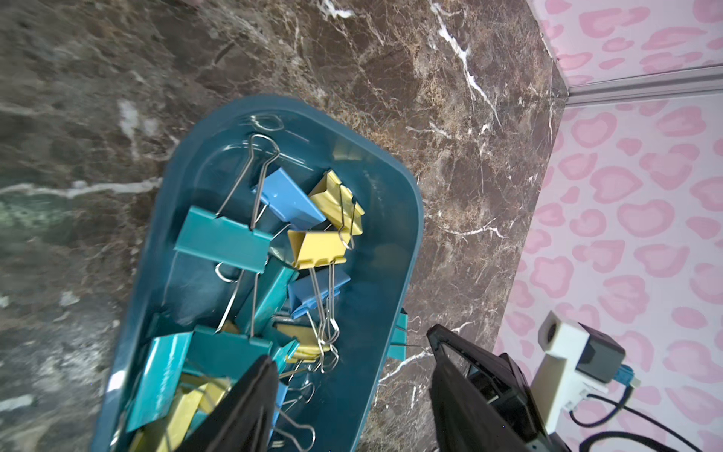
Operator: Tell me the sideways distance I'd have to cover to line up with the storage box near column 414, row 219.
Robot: right: 4.6 cm
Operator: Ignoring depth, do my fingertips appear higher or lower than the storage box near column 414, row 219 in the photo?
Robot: lower
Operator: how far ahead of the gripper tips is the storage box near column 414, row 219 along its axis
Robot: around 10.9 cm
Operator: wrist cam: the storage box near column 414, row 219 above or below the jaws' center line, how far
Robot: up: 0.6 cm
